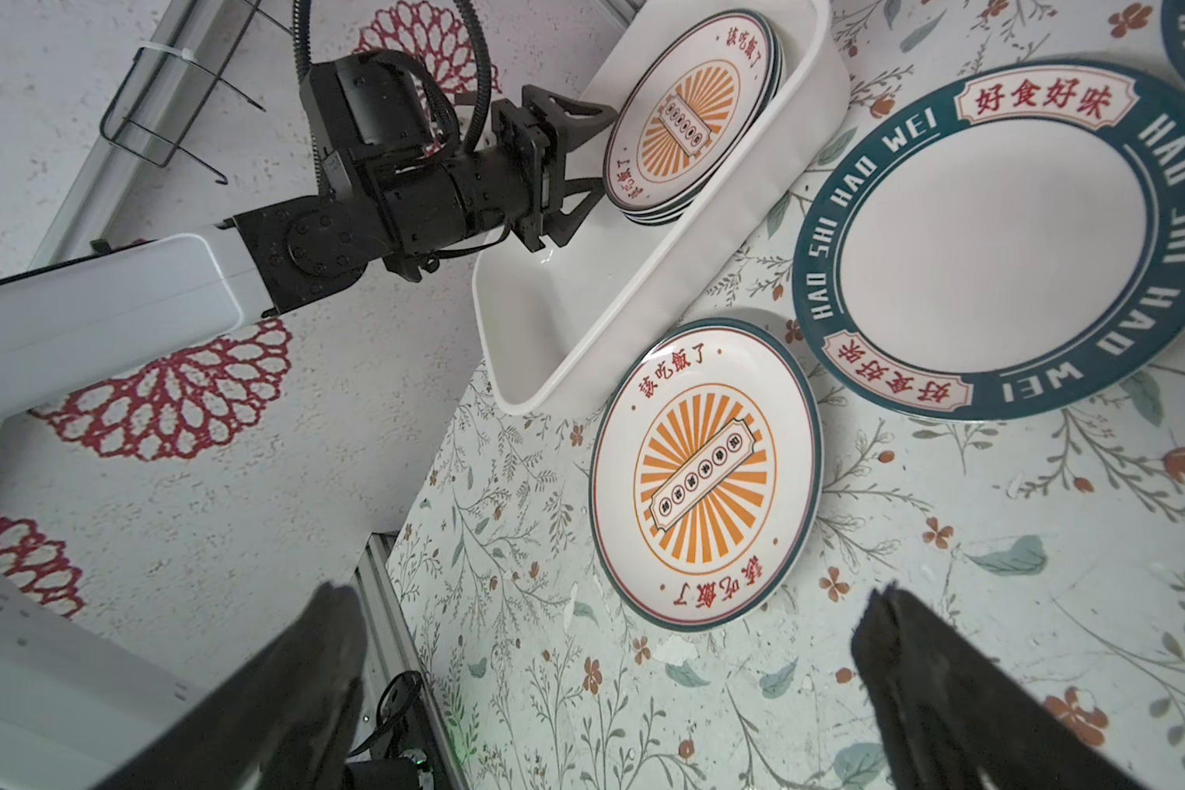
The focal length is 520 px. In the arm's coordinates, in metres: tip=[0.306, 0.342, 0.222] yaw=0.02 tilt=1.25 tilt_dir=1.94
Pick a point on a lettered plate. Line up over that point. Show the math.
Lettered plate: at (1019, 229)
Going straight down, the gripper lands at: (977, 678)
Gap right in the image ≈ 0.085 m
Gap up in the image ≈ 0.166 m
Image right, in the arm's axes = (cos(yaw), sin(yaw)) = (cos(0.02), sin(0.02)) = (1.000, 0.020)
Image up, in the arm's axes = (-sin(yaw), cos(yaw)) = (-0.020, 1.000)
Move = gap right × image right + gap up × image up = 0.085 × (1.000, 0.020) + 0.166 × (-0.020, 1.000) = (0.082, 0.168) m
Target = tip + move = (0.306, 0.342) + (0.082, 0.168) = (0.388, 0.510) m
Distance to move = √(0.082² + 0.168²) = 0.187 m
Lined up to begin with (within 0.02 m)? 0.187 ≥ 0.02, so no
